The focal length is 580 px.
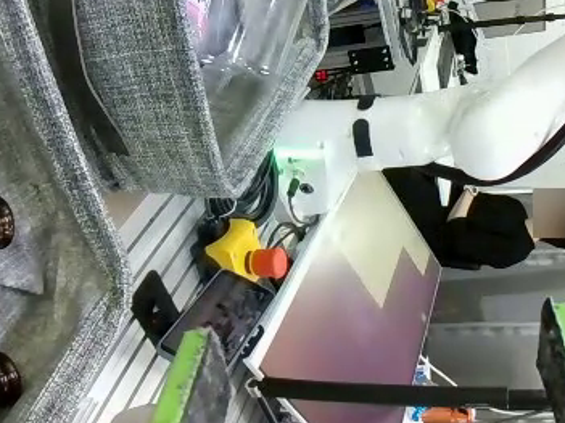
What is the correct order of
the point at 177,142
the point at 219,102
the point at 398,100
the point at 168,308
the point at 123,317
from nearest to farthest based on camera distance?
1. the point at 123,317
2. the point at 177,142
3. the point at 219,102
4. the point at 168,308
5. the point at 398,100

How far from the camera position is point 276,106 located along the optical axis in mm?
439

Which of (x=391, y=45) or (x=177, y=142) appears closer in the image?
(x=177, y=142)

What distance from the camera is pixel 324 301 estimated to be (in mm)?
943

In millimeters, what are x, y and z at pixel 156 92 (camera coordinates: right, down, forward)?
(-68, -62, 302)

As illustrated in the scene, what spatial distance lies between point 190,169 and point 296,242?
66.6 cm

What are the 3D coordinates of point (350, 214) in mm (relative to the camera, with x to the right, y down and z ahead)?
(124, 6, 1073)

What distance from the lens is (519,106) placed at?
0.701 metres

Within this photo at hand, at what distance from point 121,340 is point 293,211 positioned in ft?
1.369

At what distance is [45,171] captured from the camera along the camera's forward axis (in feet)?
0.897

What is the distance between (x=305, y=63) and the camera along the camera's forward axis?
19.87 inches

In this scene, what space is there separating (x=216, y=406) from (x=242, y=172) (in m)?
0.251

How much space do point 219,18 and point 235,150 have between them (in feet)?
0.568

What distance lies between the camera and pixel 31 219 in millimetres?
291

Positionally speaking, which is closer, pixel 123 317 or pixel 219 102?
pixel 123 317

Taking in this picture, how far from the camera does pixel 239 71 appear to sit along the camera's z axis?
0.512 metres

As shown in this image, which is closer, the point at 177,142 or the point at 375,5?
the point at 177,142

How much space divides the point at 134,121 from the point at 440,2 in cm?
214.9

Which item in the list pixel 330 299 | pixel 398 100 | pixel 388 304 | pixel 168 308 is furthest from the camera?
pixel 388 304

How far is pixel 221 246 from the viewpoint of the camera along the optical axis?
0.717m

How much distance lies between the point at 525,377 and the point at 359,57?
1944mm

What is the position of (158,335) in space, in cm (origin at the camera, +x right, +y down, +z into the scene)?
(-14.3, 14.1, 64.8)

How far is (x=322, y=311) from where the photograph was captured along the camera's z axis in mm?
928
